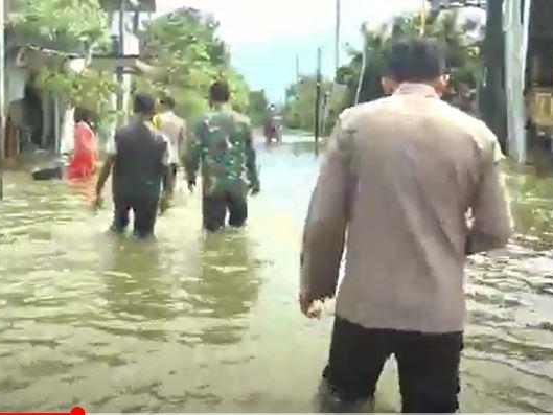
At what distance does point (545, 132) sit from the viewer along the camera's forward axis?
32.5 meters

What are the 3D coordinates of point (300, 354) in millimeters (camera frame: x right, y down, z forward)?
(127, 778, 6312)

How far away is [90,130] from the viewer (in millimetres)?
19157

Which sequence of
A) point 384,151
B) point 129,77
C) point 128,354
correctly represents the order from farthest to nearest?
point 129,77
point 128,354
point 384,151

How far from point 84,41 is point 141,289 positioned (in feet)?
64.2

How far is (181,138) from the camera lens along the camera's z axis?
54.1 feet

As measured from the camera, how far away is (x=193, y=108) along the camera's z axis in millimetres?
34496

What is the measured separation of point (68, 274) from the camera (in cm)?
915

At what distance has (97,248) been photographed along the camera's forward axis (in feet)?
34.9

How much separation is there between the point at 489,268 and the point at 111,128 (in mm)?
21025

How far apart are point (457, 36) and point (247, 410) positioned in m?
39.4

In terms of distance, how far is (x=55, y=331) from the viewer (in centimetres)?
686

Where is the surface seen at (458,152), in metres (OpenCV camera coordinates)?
(0.57, -0.17, 3.76)

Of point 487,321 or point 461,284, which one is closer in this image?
point 461,284

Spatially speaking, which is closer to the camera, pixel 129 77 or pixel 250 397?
pixel 250 397

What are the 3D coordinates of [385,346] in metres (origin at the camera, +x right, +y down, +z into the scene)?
(0.36, 0.46, 3.92)

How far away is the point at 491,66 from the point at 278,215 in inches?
953

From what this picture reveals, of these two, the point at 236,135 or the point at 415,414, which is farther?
the point at 236,135

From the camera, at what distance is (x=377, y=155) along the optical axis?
3776 mm

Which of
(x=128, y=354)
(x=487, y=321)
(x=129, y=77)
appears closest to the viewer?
(x=128, y=354)

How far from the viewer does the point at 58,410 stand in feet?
16.7

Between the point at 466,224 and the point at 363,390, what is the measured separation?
72 centimetres

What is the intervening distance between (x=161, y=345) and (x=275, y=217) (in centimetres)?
799
